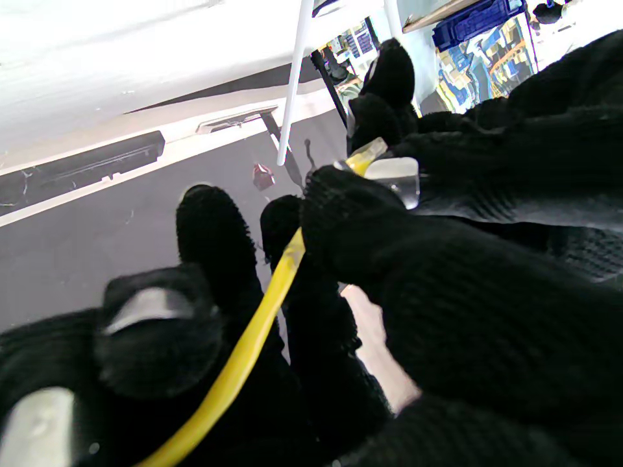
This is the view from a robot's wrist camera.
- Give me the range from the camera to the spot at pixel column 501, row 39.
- 104.5 inches
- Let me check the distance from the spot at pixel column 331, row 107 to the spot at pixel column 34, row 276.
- 33.4 inches
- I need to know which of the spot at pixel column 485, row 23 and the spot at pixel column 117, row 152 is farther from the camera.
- The spot at pixel column 485, row 23
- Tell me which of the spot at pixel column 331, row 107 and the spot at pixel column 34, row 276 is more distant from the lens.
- The spot at pixel column 331, row 107
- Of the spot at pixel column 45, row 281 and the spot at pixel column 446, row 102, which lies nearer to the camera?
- The spot at pixel column 45, row 281
